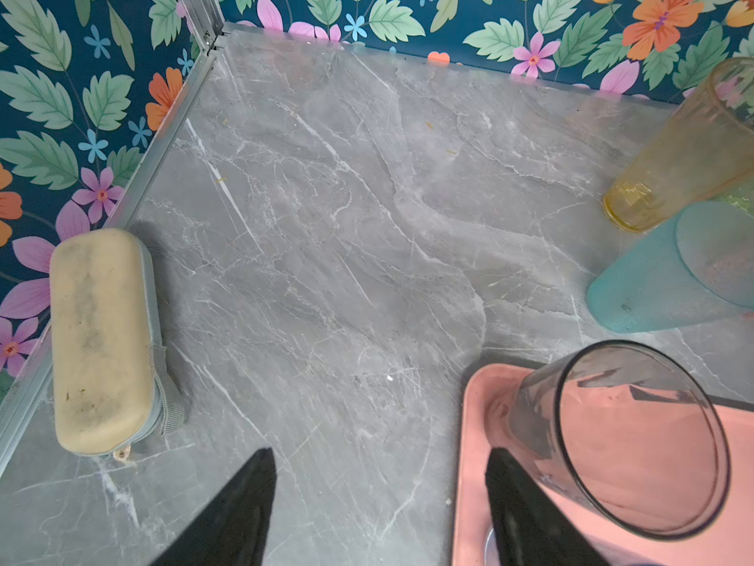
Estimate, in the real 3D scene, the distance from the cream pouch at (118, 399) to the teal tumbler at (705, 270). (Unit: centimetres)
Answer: 43.1 cm.
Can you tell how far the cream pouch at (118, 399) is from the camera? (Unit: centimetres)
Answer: 23.9 cm.
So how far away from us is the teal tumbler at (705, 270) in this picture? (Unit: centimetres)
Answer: 21.6 cm.
